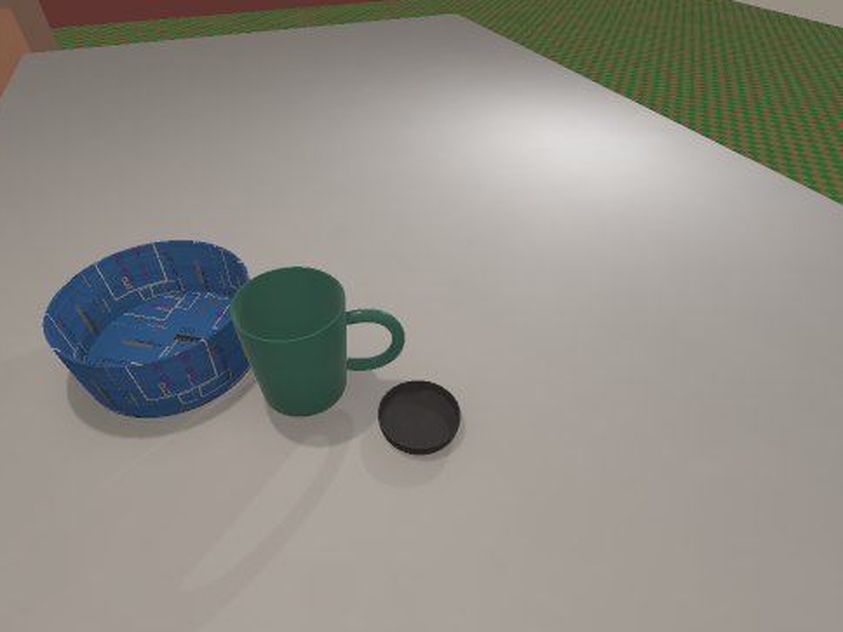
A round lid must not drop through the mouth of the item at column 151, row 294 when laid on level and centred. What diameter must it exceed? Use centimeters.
14.4
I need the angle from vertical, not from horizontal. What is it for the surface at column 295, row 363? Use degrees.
3
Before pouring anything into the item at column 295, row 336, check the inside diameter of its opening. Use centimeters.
7.6
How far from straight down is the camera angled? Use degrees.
47
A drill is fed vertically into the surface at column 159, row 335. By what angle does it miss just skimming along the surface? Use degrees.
90
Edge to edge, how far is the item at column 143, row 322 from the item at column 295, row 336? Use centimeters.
0.9
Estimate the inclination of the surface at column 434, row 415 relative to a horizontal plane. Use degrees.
0
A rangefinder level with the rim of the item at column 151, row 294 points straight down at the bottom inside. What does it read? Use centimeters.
5.5
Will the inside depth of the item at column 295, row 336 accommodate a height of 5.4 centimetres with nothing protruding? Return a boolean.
true
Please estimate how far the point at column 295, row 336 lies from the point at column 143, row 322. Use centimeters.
14.5
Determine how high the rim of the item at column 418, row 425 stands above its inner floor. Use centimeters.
0.9
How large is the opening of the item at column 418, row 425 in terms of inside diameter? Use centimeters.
6.0
